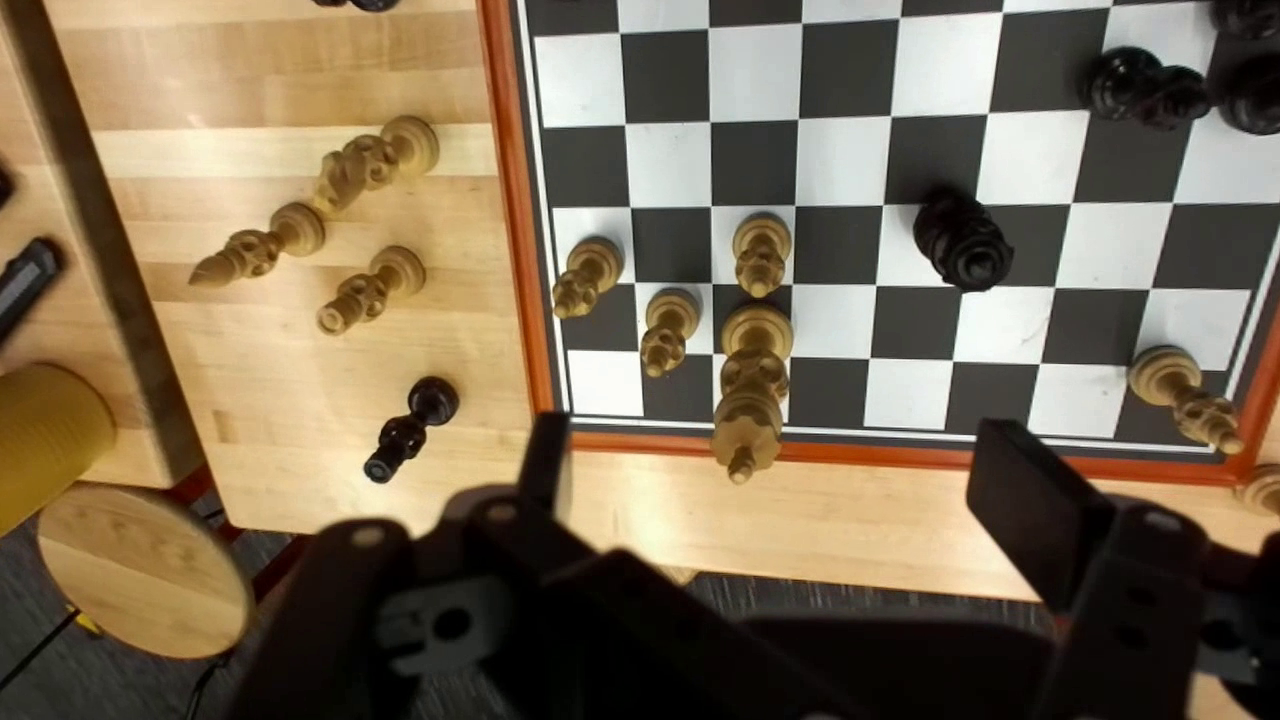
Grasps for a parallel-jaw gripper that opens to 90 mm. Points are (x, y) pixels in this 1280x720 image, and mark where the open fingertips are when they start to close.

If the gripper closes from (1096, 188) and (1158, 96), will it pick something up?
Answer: No

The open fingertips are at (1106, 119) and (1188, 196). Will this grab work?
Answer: No

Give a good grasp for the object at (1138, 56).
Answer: [[1101, 53], [1193, 127]]

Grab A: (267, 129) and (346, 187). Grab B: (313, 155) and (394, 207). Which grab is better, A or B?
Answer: B

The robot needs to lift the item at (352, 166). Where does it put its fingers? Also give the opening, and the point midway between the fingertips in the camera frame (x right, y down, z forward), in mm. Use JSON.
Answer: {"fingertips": [[306, 161], [409, 180]], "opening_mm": 51, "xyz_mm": [-130, -87, 338]}

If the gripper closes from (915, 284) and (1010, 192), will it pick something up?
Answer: Yes

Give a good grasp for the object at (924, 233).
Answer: [[952, 291], [965, 185]]

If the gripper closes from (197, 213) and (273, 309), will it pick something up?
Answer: Yes

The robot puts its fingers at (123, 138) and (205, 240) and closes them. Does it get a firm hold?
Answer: No

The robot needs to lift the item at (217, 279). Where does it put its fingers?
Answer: [[222, 236], [259, 280]]

